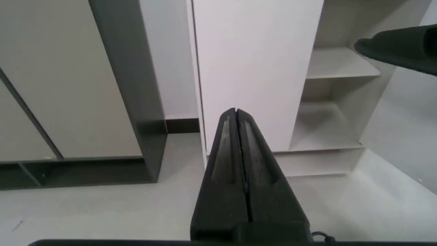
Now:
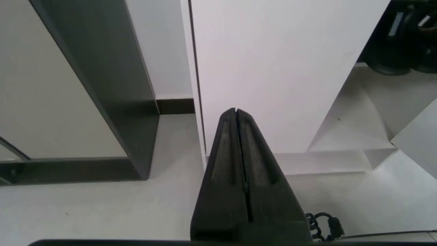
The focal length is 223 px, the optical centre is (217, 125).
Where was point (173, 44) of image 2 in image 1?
[181, 72]
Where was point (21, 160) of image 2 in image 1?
[56, 159]
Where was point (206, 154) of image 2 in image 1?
[207, 154]
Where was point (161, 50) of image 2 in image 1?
[172, 77]
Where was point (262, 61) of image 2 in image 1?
[245, 71]
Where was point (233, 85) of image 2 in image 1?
[226, 90]
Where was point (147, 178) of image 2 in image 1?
[156, 181]
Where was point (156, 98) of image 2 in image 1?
[165, 117]
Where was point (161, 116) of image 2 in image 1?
[169, 135]
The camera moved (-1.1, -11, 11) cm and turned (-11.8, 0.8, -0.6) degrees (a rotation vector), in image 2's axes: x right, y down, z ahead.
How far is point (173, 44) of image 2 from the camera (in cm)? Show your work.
Match in image 1: (181, 72)
Lens distortion: small
Without the rotation = (181, 72) rotated by (11.8, -0.8, 0.6) degrees = (176, 20)
Parallax in y = 20 − 44 = -24 px
Pixels from centre = 20 − 125 = -105 px
Depth = (focal length × move down − pixels from centre × move ahead) ÷ parallax = (223 × (-11) − (-105) × 11) ÷ (-24) = (-2453 − (-1155)) ÷ (-24) = -1298 ÷ (-24) = 54.1 cm
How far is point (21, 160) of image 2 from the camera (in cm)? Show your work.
Match in image 1: (56, 159)
Lens distortion: small
Without the rotation = (56, 159) rotated by (11.8, -0.8, 0.6) degrees = (53, 111)
Parallax in y = 111 − 160 = -49 px
Pixels from centre = 111 − 125 = -14 px
Depth = (focal length × move down − pixels from centre × move ahead) ÷ parallax = (223 × (-11) − (-14) × 11) ÷ (-49) = (-2453 − (-154)) ÷ (-49) = -2299 ÷ (-49) = 46.9 cm
